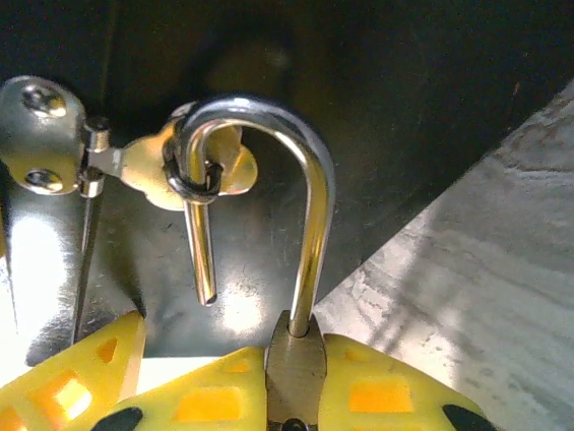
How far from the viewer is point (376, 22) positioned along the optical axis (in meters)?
0.061

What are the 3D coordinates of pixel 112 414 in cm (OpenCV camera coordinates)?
(-2.8, 3.2, 6.3)

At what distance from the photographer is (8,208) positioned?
0.082m

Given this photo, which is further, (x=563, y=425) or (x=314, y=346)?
(x=314, y=346)

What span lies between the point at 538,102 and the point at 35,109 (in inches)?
3.49

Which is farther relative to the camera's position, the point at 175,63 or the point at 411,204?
the point at 411,204

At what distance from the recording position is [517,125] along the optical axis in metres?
0.079

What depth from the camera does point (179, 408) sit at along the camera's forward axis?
6.9 centimetres

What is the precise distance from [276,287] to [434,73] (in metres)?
0.075

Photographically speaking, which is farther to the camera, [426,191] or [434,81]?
[426,191]

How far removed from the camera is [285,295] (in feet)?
0.403

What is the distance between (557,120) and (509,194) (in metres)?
0.016

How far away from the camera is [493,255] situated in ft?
0.259

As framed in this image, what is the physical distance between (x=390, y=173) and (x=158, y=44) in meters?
0.053

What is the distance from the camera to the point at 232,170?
7.8cm

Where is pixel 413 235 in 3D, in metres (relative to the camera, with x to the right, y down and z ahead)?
(0.032, 0.005, 0.099)

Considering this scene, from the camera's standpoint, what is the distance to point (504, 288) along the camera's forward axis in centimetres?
7.6

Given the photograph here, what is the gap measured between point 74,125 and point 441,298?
8.1 cm

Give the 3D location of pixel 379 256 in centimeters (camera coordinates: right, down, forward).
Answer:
(2.5, 1.1, 10.9)

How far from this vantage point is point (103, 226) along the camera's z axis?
0.302 feet
